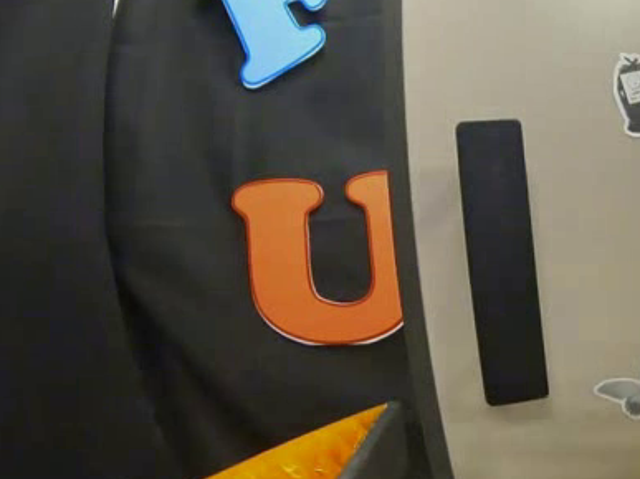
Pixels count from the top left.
Next, the distance between the surface at (541, 284) and the handle at (501, 265).
(A) 5.6 cm (B) 2.6 cm
=> (B) 2.6 cm
the depth at the surface at (513, 241)?
(A) 14.2 cm (B) 7.3 cm (C) 27.8 cm (D) 54.2 cm
=> (C) 27.8 cm
What depth does the camera see the surface at (541, 284) at?
(A) 13.4 cm (B) 56.6 cm (C) 27.6 cm
=> (C) 27.6 cm
Could you figure out which of the surface at (310, 60) and the handle at (501, 265) is farther away?
(A) the surface at (310, 60) (B) the handle at (501, 265)
=> (A) the surface at (310, 60)
distance camera the surface at (210, 387)
(A) 40.2 cm (B) 87.7 cm
=> (B) 87.7 cm
Who's farther from the camera here, the surface at (263, 194) or the surface at (475, 476)?
(A) the surface at (475, 476) (B) the surface at (263, 194)
=> (B) the surface at (263, 194)
Estimate depth: the surface at (164, 474).
(A) 43.3 cm (B) 85.9 cm (C) 170.2 cm (D) 21.9 cm
=> (B) 85.9 cm
Can you estimate how far the surface at (475, 476) is from the surface at (310, 60)?
(A) 42.3 cm (B) 74.7 cm
=> (B) 74.7 cm
